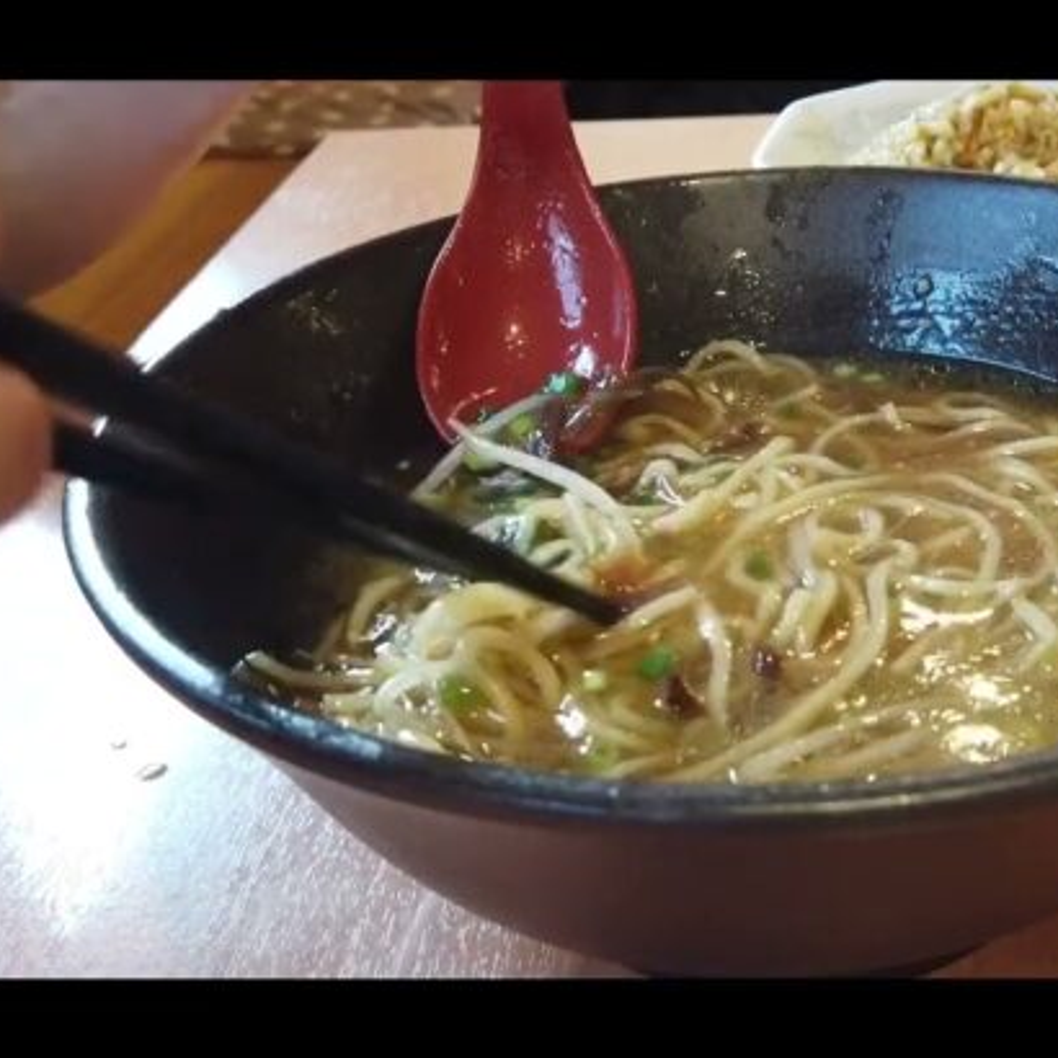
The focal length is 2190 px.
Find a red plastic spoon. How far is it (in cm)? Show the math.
Pixel: (525, 272)
Edges: (509, 403), (545, 81)
Apparent size = sqrt((545 - 509)^2 + (403 - 81)^2) = 324 px
Real size: about 6.7 cm
Depth = focal length * real size / apparent size = 2190 * 6.7 / 324 = 45.3 cm
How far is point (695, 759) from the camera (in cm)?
35.7
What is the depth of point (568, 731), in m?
0.364
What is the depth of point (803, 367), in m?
0.464
